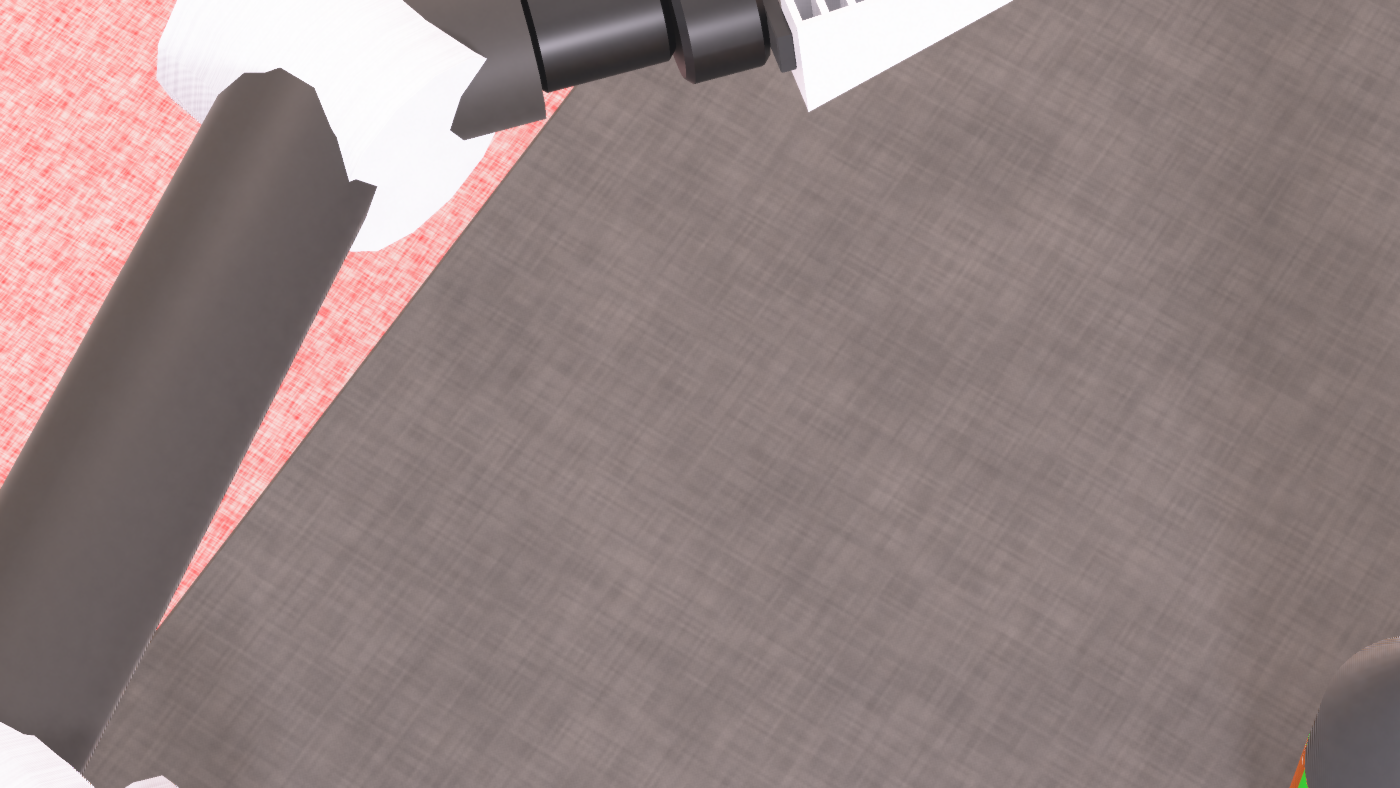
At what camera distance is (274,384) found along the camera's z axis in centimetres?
129.1

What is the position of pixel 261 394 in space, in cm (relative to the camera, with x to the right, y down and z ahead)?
(-14.7, 0.0, 128.3)

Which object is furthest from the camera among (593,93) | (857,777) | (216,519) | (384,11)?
(216,519)

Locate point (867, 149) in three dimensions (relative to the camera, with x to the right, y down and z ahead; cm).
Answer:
(7.4, -10.8, 170.1)

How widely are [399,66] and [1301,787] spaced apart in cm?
42.3

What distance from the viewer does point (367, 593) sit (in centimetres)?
160.1

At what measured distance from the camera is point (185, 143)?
256.7 centimetres

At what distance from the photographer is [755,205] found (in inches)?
66.46

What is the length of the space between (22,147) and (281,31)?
1.270m

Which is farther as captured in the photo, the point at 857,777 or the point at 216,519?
the point at 216,519

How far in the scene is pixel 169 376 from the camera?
4.117 feet

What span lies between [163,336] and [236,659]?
0.349 m

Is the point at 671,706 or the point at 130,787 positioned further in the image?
the point at 671,706

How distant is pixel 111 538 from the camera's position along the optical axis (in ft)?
4.006

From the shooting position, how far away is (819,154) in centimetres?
170.0

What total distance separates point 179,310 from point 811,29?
0.242 m

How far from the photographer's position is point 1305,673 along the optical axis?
1.584 meters

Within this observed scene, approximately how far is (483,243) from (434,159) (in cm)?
31.4

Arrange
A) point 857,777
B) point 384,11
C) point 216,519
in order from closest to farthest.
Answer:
point 384,11 → point 857,777 → point 216,519

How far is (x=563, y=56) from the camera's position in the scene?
136.0cm

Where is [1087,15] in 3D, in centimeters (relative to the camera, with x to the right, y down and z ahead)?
(17.5, -17.1, 173.4)

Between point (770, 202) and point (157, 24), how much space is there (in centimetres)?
101.9

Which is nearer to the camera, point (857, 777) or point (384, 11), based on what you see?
point (384, 11)
